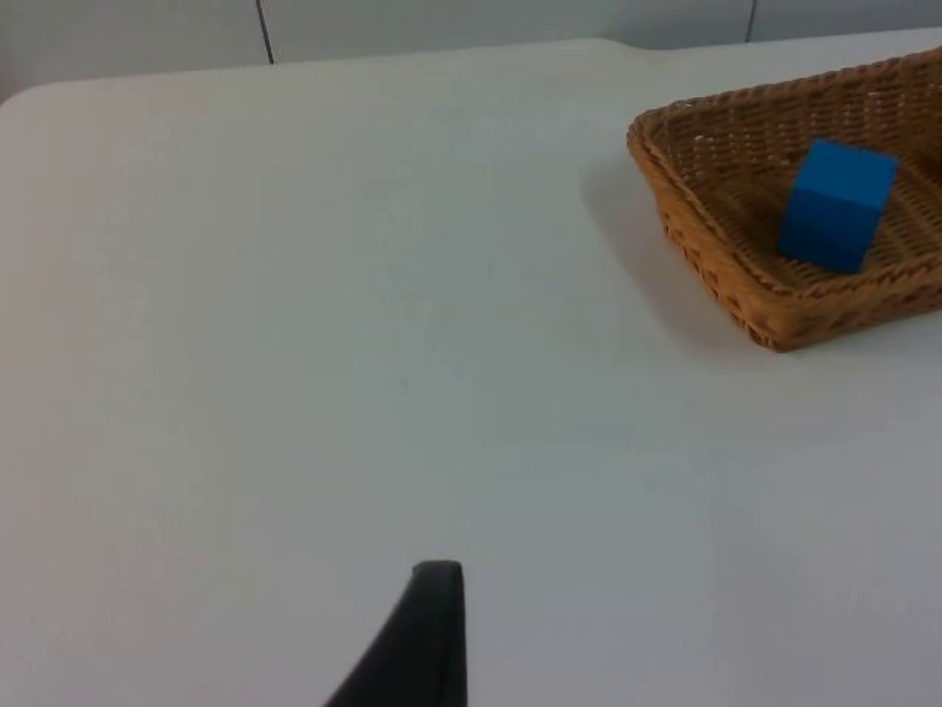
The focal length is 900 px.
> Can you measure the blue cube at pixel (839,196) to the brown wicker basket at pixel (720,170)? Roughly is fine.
107 millimetres
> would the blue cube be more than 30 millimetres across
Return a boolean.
True
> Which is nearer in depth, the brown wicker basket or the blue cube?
The blue cube
